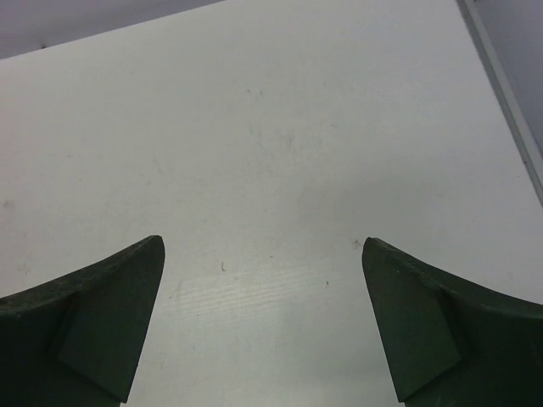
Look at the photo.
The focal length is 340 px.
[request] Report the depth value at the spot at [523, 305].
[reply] 0.074 meters
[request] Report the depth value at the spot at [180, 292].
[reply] 0.359 meters
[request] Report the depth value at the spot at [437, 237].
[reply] 0.330 meters
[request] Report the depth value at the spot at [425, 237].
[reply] 0.332 meters
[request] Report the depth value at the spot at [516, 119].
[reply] 0.358 meters
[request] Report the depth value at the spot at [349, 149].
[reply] 0.375 meters
